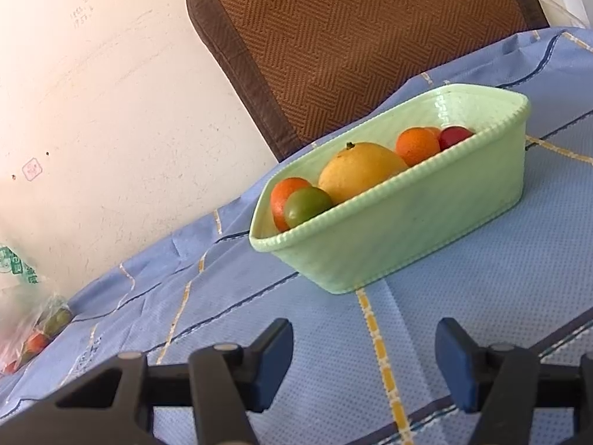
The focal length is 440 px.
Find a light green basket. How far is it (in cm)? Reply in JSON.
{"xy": [471, 183], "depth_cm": 21.5}
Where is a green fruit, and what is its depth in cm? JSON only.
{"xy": [305, 204], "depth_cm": 23.6}
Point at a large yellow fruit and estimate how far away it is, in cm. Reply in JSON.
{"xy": [360, 166], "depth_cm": 25.0}
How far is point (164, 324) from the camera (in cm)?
33.3
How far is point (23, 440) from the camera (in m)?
0.048
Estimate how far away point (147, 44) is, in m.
0.448
